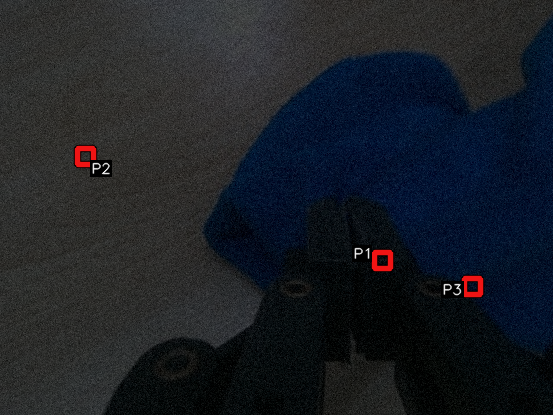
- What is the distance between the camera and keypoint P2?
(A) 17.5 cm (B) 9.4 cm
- A
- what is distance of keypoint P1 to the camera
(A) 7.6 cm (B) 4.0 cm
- A
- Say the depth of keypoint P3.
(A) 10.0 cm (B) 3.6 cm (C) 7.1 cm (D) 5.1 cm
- A
